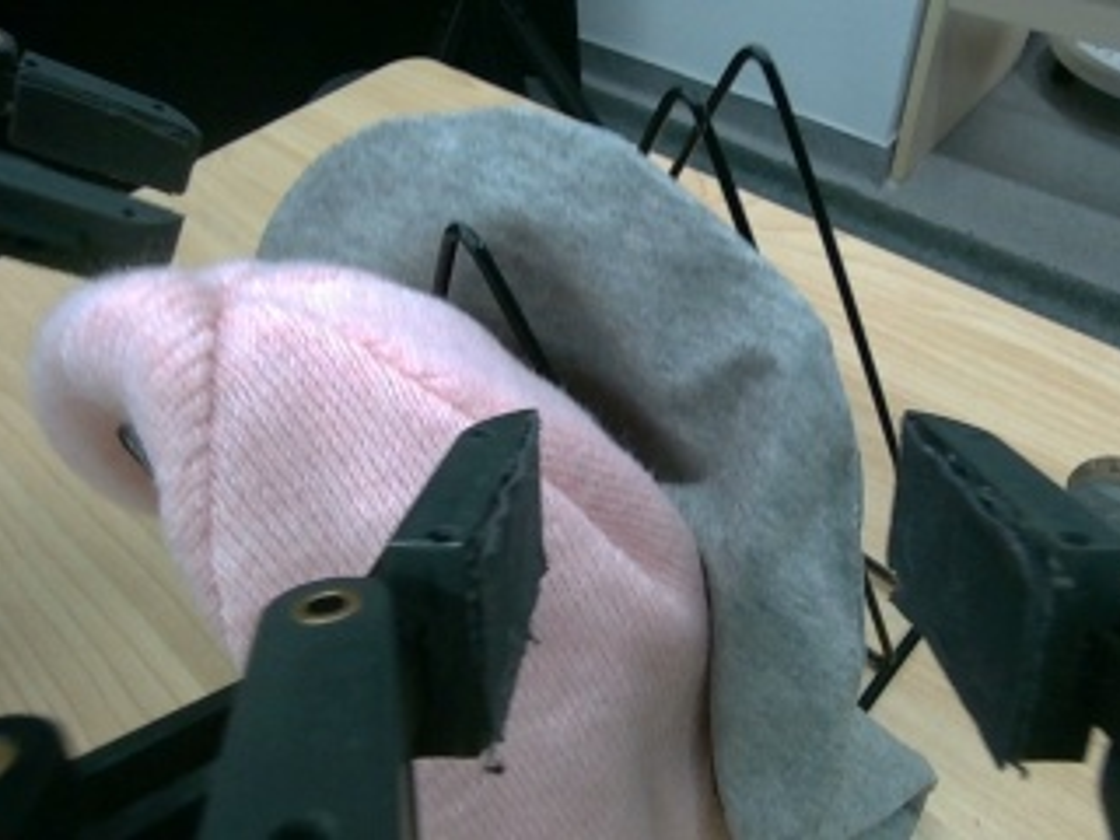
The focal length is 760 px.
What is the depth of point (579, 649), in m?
0.125
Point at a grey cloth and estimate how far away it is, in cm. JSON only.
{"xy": [684, 337], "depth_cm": 14.2}
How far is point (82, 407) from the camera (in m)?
0.113
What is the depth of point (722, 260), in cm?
14.0
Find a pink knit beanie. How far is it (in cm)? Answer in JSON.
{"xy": [295, 379], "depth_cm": 10.5}
